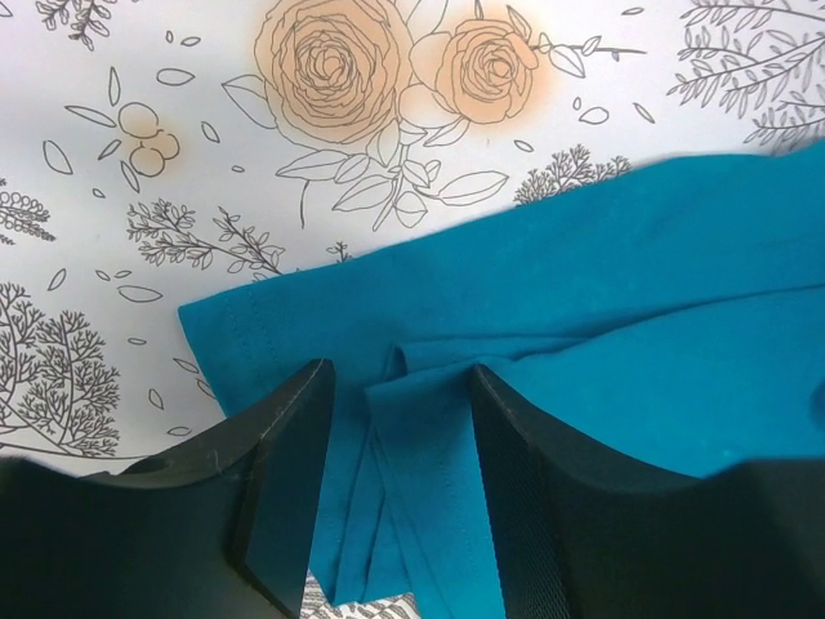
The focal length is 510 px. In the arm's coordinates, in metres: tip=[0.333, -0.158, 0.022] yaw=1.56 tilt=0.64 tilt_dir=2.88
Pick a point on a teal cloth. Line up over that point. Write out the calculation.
Teal cloth: pixel (646, 302)
Going straight down, the gripper lands at: (397, 374)
Gap right in the picture ≈ 0.080 m
Gap up in the picture ≈ 0.019 m
Picture right, in the arm's axes = (cos(yaw), sin(yaw)) = (cos(1.56), sin(1.56)) = (0.011, 1.000)
Picture up, in the arm's axes = (-sin(yaw), cos(yaw)) = (-1.000, 0.011)
Move = gap right × picture right + gap up × picture up = 0.080 × (0.011, 1.000) + 0.019 × (-1.000, 0.011) = (-0.018, 0.080) m
New position = tip + move = (0.333, -0.158) + (-0.018, 0.080) = (0.315, -0.078) m
Length of the move = √((-0.018)² + 0.080²) = 0.082 m
Lined up already (within 0.02 m)? 0.082 ≥ 0.02, so no
